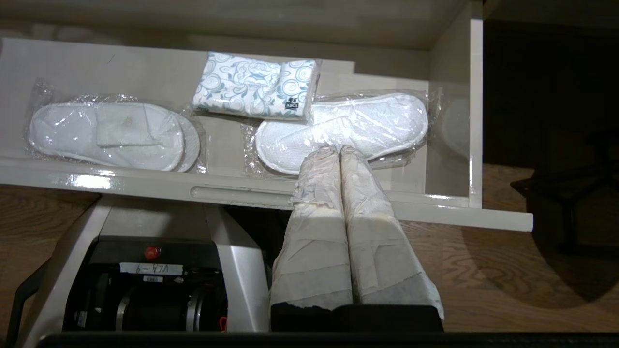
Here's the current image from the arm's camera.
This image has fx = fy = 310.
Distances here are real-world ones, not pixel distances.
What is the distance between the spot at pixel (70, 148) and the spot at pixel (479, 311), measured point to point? Approximately 99.9 cm.
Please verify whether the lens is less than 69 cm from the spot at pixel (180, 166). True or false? True.
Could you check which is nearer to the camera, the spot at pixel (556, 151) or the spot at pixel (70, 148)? The spot at pixel (70, 148).
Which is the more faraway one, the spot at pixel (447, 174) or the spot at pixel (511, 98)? The spot at pixel (511, 98).
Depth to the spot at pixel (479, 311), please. Approximately 84.3 cm.
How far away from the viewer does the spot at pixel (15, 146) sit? Approximately 51.3 cm.
